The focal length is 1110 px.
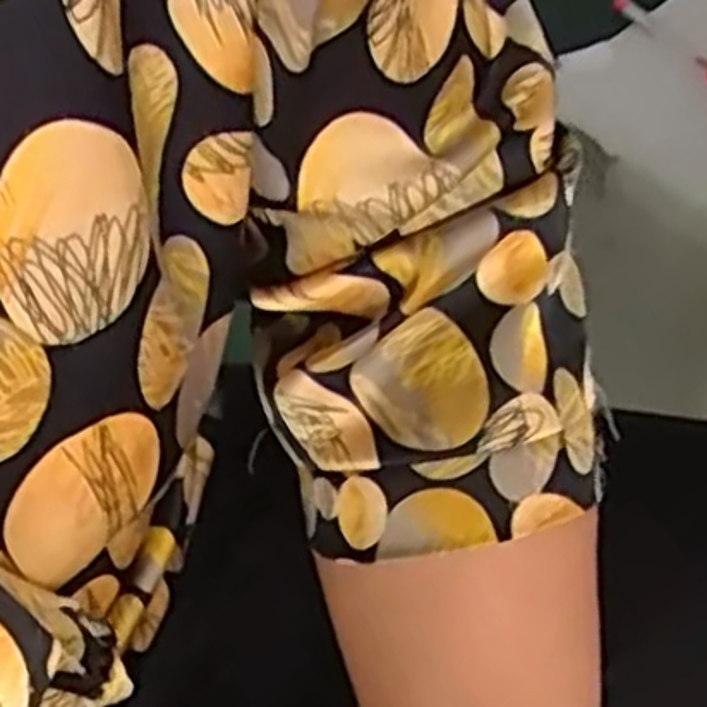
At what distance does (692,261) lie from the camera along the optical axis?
0.588 meters

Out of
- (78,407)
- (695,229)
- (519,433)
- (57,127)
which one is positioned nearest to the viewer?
(57,127)

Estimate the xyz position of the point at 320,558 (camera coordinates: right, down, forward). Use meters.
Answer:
(-0.011, 0.066, 0.351)

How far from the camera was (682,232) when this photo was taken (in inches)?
23.40

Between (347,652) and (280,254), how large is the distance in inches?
4.99

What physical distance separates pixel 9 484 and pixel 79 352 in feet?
0.106

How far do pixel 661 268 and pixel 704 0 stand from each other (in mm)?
199

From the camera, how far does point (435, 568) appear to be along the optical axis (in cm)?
31.5

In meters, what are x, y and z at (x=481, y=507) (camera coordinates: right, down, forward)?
(0.036, 0.044, 0.310)

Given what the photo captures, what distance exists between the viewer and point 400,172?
281mm

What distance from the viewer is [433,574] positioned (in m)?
0.315

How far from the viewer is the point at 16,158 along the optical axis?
0.201 m

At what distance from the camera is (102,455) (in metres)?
0.243

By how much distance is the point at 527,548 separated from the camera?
31.3 cm

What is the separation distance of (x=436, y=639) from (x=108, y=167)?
0.166 m

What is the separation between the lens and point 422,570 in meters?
0.316

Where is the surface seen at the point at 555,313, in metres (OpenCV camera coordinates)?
(0.060, -0.012, 0.332)

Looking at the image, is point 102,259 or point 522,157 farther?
point 522,157

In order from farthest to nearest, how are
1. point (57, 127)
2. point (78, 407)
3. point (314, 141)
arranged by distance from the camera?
point (314, 141) > point (78, 407) > point (57, 127)

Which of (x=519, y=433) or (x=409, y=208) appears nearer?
(x=409, y=208)

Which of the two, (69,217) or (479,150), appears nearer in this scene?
(69,217)

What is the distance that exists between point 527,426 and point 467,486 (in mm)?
24
